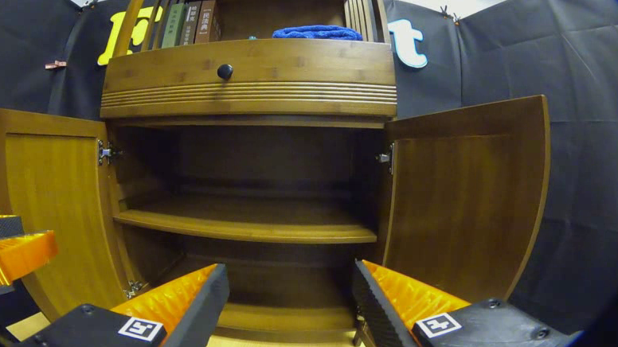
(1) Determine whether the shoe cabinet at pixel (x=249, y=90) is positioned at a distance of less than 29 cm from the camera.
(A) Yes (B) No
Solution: B
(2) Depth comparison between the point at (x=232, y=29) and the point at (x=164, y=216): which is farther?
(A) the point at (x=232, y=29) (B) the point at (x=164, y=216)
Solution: A
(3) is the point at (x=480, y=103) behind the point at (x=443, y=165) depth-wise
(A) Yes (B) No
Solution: A
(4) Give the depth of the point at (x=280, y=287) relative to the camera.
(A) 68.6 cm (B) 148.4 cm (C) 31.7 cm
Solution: A
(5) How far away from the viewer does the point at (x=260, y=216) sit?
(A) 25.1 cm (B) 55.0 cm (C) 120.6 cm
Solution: B
